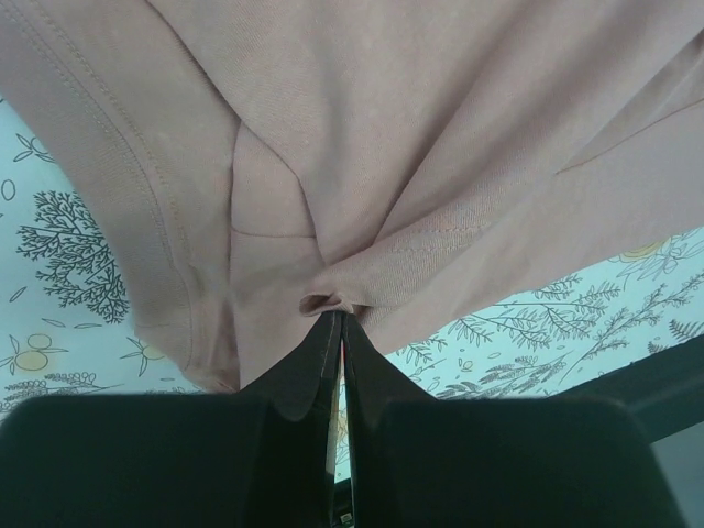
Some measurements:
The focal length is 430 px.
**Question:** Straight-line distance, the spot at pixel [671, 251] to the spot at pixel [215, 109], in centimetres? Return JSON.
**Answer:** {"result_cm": 25.4}

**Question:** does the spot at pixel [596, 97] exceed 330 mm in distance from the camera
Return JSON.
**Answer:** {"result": false}

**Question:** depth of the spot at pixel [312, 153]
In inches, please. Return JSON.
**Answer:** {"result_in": 5.9}

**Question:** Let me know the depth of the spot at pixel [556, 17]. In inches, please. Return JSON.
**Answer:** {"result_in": 5.6}

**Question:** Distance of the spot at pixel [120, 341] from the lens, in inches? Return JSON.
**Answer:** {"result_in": 7.1}

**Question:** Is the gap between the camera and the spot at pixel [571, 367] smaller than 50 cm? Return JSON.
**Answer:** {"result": true}

